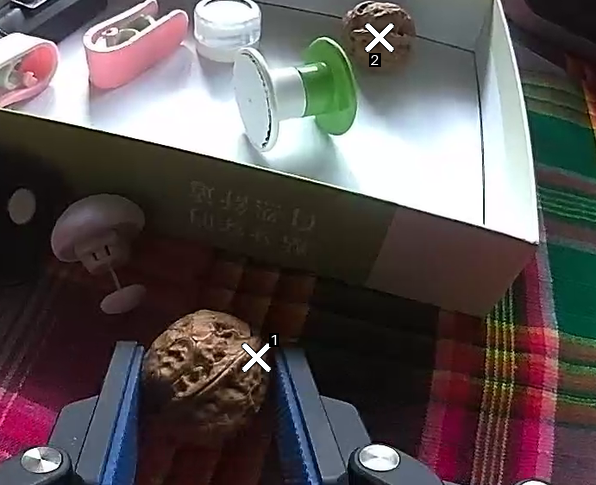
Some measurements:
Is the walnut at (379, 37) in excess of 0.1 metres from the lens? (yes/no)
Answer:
Yes.
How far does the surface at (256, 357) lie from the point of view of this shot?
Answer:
0.114 metres.
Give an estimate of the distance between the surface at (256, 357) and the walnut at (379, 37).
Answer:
0.137 metres.
